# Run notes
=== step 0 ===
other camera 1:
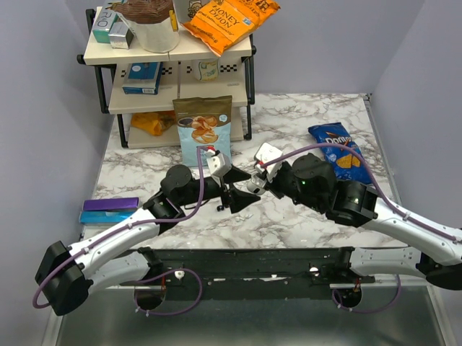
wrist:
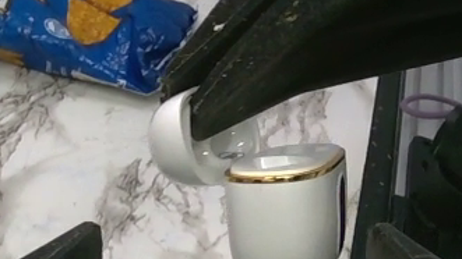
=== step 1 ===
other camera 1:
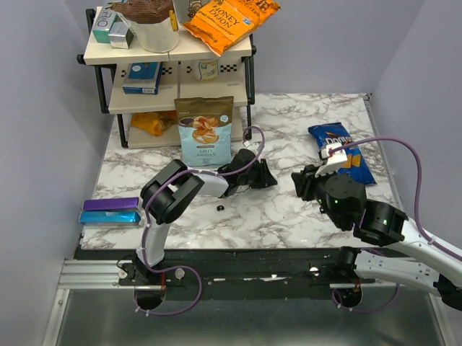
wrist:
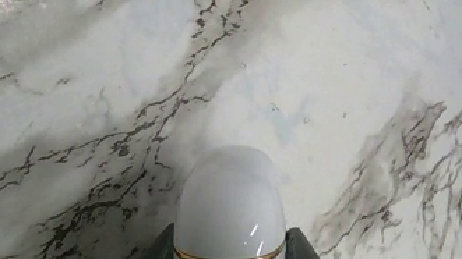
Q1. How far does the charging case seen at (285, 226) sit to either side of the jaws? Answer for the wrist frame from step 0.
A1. 1.2 cm to the right

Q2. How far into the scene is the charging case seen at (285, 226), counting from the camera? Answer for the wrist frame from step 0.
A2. 10.9 cm

